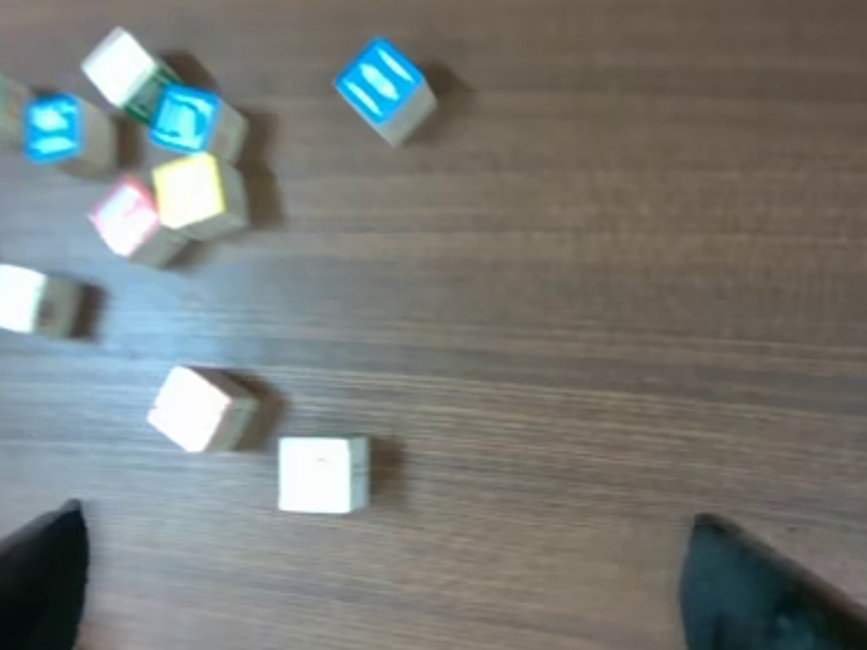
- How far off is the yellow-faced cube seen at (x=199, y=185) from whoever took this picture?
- 35.5 cm
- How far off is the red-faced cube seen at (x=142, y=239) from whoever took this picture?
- 35.9 cm
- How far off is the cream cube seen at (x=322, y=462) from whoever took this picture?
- 31.8 cm
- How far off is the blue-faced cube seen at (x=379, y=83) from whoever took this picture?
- 34.1 cm
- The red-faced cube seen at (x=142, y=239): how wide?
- 2.8 cm
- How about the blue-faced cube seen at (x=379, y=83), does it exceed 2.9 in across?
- no
